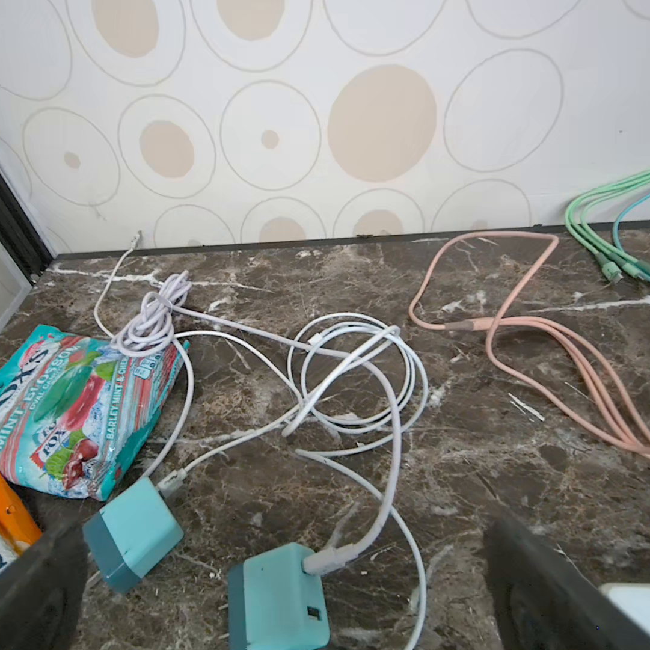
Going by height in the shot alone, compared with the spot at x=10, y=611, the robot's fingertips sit higher.
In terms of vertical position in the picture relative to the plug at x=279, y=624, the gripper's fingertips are further up.
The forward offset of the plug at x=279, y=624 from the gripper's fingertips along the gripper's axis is 48 millimeters.
